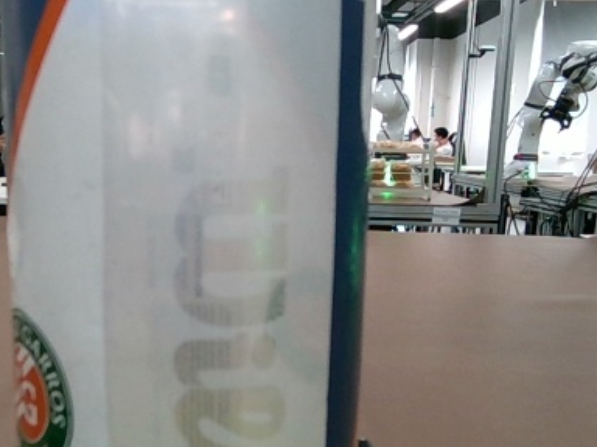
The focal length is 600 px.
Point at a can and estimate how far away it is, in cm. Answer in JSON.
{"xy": [190, 14], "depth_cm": 8.9}
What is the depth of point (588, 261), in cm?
90.0
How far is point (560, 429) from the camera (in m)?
0.363
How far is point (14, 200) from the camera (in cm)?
10.6
